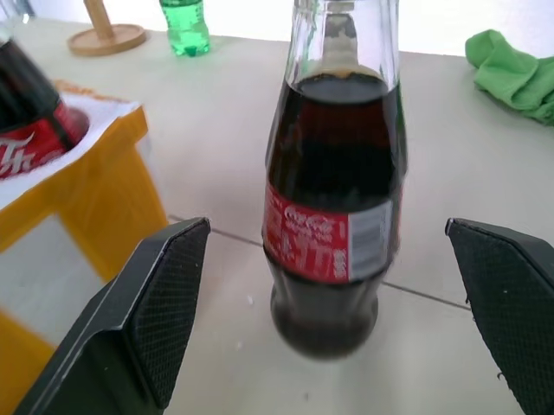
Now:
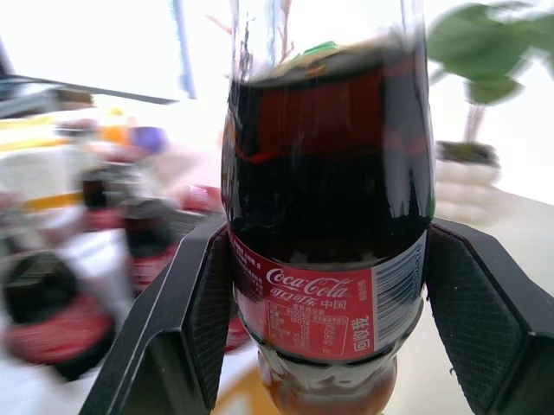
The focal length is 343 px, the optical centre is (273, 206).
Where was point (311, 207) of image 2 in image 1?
moved
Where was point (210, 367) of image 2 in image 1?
on the gripper
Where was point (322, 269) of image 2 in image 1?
moved
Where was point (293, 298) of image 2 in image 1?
moved
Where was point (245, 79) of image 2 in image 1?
moved
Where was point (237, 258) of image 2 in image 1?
on the gripper
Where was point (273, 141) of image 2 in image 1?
moved
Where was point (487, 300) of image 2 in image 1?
on the gripper
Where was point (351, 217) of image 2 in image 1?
moved
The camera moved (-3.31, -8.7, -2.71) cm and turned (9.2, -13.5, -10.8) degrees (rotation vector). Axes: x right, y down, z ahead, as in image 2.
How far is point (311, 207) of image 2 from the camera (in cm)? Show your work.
In image 1: it moved, so can't triangulate
Depth ≈ 6.3 cm
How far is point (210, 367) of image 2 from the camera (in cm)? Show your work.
In image 1: it moves with the camera, so can't triangulate
Depth ≈ 6.8 cm
